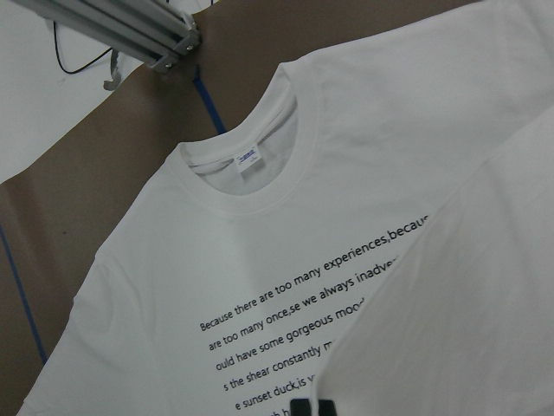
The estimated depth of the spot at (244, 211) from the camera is 16.9 in.
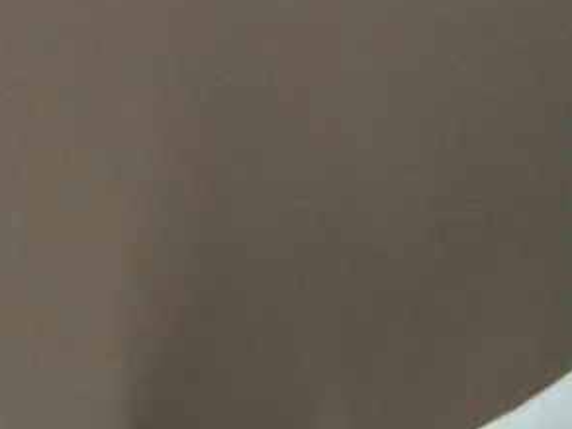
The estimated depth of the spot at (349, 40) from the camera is 6.1 in.
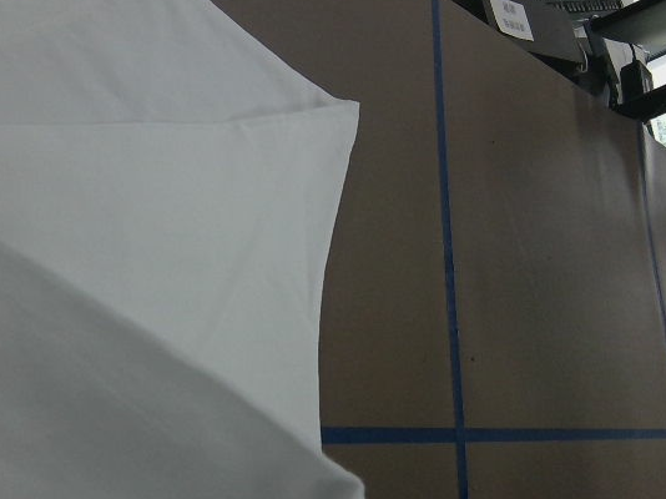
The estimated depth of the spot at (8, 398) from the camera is 9.4 in.
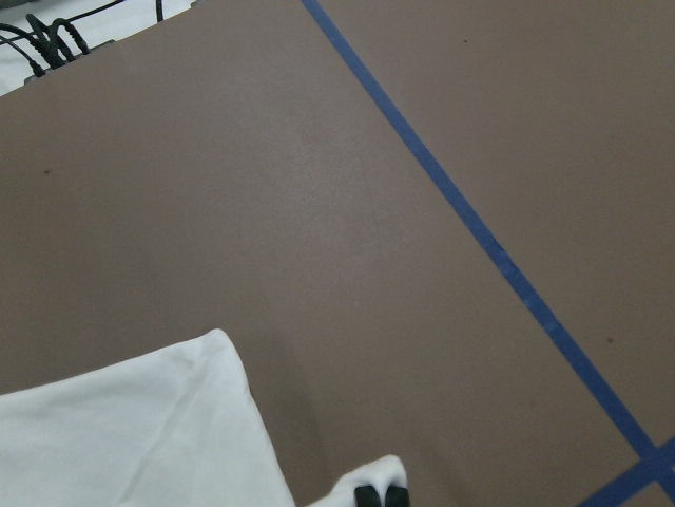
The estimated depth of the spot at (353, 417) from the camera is 9.8 in.
